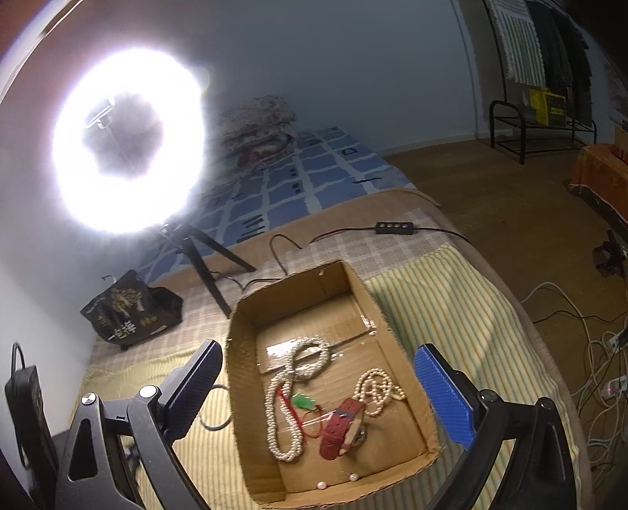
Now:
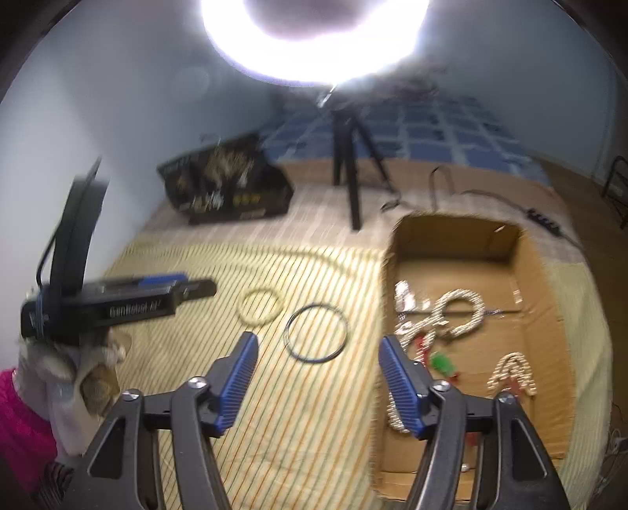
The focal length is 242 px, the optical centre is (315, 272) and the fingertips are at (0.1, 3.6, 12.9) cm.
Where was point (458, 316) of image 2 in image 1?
[310, 358]
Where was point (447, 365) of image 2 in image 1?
[308, 402]
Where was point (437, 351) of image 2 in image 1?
[297, 394]
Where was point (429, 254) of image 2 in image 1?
[279, 317]
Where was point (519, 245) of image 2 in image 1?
[348, 275]
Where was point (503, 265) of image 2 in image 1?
[348, 296]
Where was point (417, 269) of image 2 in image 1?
[271, 333]
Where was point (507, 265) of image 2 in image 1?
[351, 294]
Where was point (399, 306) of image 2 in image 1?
[263, 368]
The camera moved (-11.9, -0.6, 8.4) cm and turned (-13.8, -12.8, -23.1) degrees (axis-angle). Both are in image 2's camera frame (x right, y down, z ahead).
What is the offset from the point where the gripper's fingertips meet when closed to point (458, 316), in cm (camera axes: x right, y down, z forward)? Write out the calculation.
Same point in image 1: (310, 358)
Lens distortion: too large to triangulate
Depth ≈ 21.6 cm
Right of the camera ≈ 14.7 cm
Down from the camera ≈ 4.4 cm
From the fingertips = (right, down, depth) - fingertips = (14.7, 4.4, 21.6) - (0.1, 3.6, 12.9) = (14.6, 0.8, 8.7) cm
Is that point where the fingertips would close? no
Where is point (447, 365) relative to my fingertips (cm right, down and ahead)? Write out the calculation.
Same point in image 1: (308, 402)
Lens distortion: too large to triangulate
Depth ≈ 18.9 cm
Right of the camera ≈ 12.2 cm
Down from the camera ≈ 8.6 cm
From the fingertips = (right, down, depth) - fingertips = (12.2, 8.6, 18.9) - (0.1, 3.6, 12.9) = (12.1, 5.0, 6.0) cm
Is that point where the fingertips would close? no
